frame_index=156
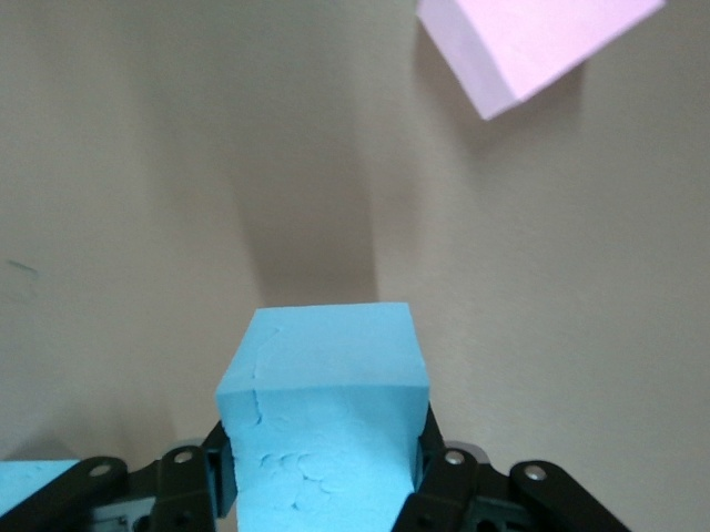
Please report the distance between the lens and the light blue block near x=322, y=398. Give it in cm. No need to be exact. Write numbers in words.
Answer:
twelve centimetres
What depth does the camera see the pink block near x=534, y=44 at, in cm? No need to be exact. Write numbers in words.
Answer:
sixteen centimetres
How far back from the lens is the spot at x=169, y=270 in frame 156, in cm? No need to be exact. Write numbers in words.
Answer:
twenty-five centimetres
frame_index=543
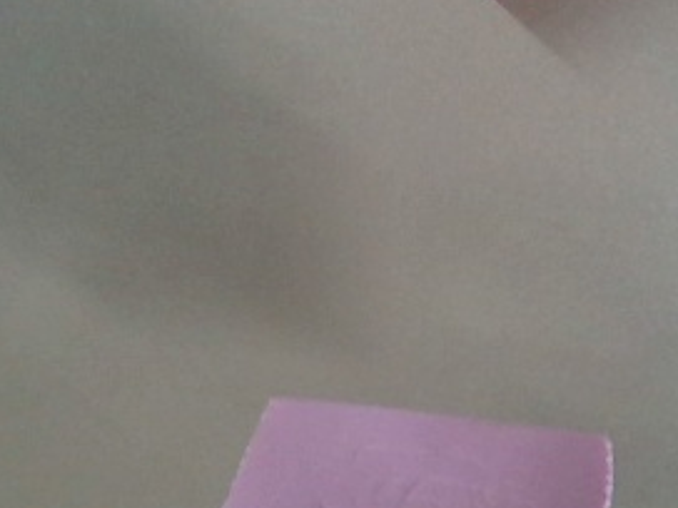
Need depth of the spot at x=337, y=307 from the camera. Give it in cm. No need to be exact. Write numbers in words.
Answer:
thirty-two centimetres
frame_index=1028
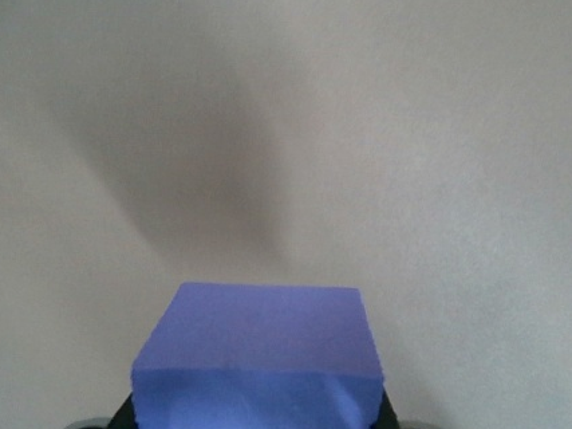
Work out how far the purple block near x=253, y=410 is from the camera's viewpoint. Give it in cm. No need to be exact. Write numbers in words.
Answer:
twelve centimetres
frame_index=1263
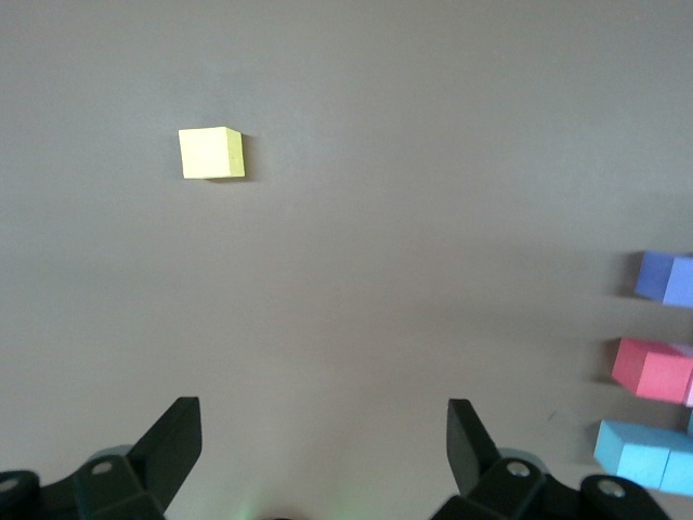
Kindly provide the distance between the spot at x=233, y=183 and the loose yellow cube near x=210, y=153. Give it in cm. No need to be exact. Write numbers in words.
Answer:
seven centimetres
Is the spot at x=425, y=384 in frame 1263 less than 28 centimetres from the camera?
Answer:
no
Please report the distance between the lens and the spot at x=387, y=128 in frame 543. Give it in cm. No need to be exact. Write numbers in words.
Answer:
thirty centimetres
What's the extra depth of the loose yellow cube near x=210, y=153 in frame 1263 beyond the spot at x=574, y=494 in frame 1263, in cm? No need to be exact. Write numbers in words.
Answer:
forty-two centimetres
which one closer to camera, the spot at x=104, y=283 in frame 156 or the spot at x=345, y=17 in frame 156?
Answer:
the spot at x=345, y=17 in frame 156
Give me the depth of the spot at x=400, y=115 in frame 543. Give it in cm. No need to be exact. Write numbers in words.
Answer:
thirty centimetres
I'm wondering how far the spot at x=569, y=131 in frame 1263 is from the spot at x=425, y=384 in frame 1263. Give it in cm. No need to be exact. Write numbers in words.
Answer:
forty centimetres
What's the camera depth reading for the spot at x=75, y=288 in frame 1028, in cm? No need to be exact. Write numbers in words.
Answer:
twenty-eight centimetres
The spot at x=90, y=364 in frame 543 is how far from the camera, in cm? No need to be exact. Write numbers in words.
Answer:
thirty-three centimetres
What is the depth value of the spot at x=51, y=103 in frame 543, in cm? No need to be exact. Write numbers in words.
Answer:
thirty-one centimetres
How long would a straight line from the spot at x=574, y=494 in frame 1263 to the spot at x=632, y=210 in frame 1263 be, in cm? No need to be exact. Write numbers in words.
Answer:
fifty-eight centimetres
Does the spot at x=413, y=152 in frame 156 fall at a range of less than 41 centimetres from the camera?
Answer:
yes
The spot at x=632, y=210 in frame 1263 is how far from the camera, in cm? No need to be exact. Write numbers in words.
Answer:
fifty-six centimetres
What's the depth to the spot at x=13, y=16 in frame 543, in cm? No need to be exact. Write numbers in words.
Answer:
thirty-one centimetres
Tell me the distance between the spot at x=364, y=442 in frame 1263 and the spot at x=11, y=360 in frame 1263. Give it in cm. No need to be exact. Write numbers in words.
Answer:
fifty-eight centimetres
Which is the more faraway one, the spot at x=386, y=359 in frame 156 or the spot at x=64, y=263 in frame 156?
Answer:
the spot at x=64, y=263 in frame 156
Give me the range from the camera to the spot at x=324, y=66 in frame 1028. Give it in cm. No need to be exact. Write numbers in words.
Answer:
twenty-four centimetres
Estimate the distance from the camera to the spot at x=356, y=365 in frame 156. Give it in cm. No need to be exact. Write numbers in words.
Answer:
twelve centimetres
